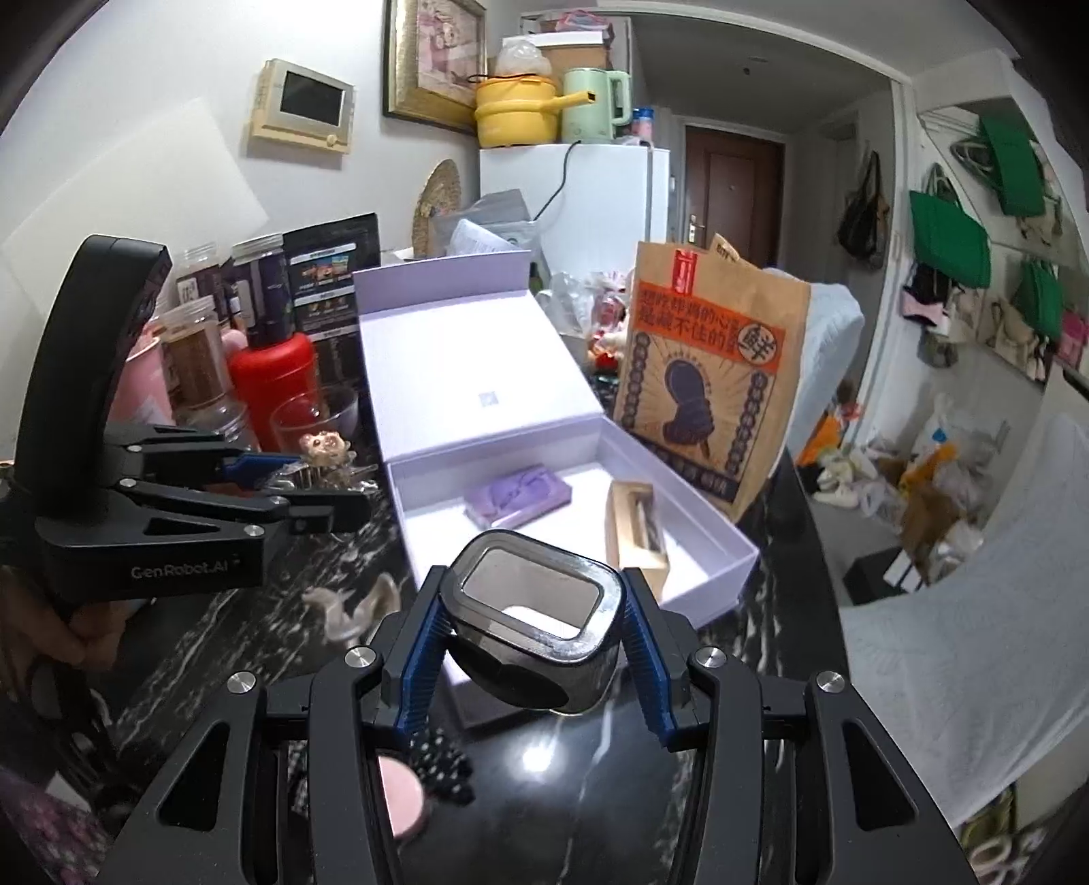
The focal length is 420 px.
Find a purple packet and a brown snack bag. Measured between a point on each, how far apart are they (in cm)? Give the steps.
Purple packet: at (516, 499), depth ~ 37.5 cm
Brown snack bag: at (716, 330), depth ~ 30.7 cm
Gap in the image plane ~ 21.6 cm
Depth gap = 37.5 - 30.7 = 6.8 cm
Straight-line distance = sqrt(gap in the image plane**2 + depth gap**2) = sqrt(21.6**2 + 6.8**2) = 22.6 cm
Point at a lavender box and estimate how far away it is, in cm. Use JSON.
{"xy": [463, 413], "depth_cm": 39.5}
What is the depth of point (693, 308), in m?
0.314
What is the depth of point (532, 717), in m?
0.227
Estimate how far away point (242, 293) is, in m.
0.324
